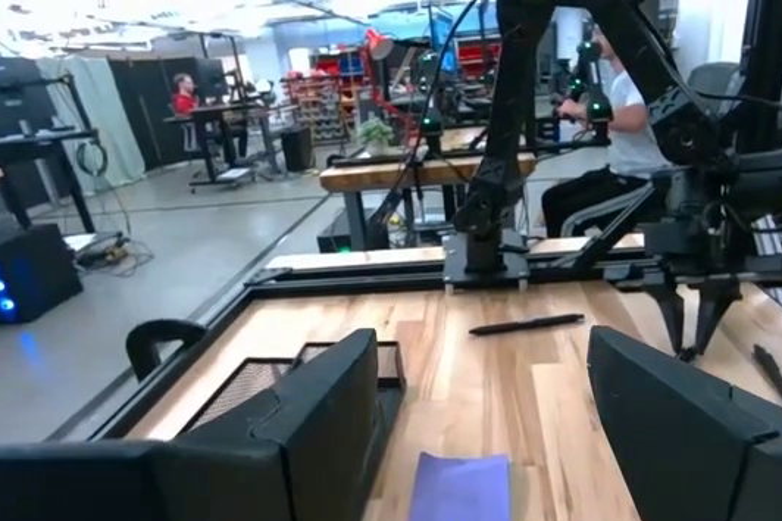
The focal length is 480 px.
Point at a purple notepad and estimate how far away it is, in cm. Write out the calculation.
Pixel: (463, 484)
Opposite edges: (413, 490), (509, 490)
Span in pixels = 509 - 413 = 96 px
Real span ~ 7.6 cm
Depth = focal length * real span / span in pixels = 480 * 7.6 / 96 = 38.0 cm
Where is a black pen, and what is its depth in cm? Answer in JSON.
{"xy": [568, 318], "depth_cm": 59.6}
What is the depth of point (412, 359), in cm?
55.6
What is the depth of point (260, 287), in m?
0.757
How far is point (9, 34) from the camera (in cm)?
426.0
